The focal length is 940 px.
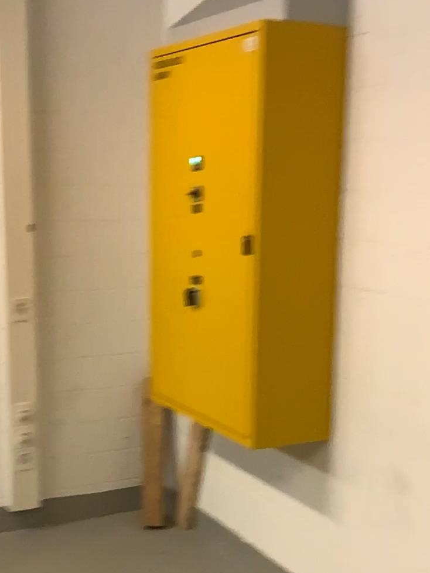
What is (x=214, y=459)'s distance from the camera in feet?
12.6

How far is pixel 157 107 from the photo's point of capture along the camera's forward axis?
11.5 ft

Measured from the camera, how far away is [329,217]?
118 inches

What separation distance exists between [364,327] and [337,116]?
2.17ft

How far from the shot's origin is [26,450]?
3940mm

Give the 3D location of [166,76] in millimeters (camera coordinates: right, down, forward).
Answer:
(-174, -748, 3435)

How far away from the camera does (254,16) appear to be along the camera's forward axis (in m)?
3.02

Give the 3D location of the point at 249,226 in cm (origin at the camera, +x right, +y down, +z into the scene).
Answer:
(11, -18, 290)

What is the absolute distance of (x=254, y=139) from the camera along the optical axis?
113 inches

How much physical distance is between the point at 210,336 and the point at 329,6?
1104 millimetres

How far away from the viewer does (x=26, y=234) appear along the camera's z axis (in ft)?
12.6

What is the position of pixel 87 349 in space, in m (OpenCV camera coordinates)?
(-0.56, 0.28, 4.08)

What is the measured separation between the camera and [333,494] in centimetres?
312

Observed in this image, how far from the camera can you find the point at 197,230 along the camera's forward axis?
3.23m
